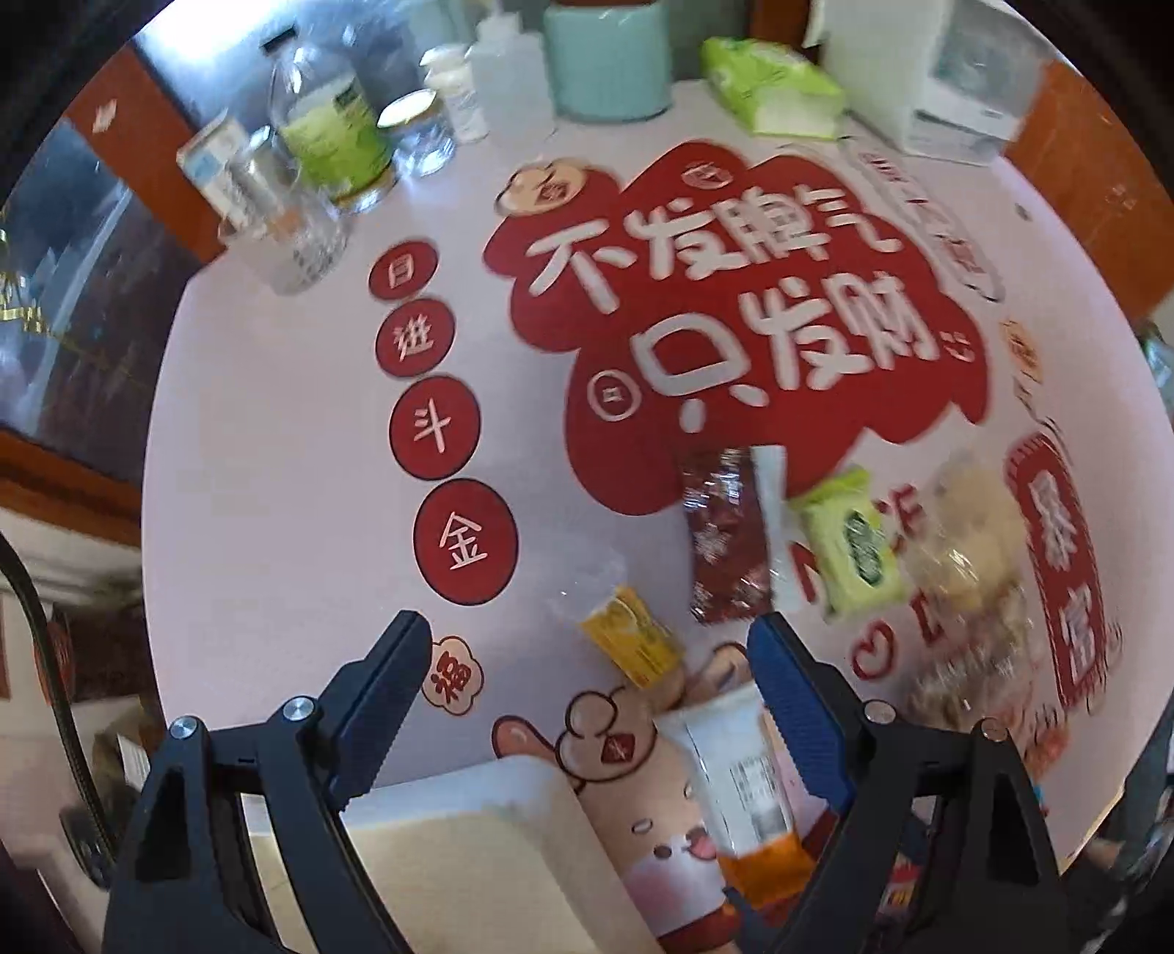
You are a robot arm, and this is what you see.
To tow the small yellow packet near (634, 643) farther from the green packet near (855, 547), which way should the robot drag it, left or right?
left
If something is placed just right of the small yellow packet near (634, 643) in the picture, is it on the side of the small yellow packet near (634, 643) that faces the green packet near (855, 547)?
yes
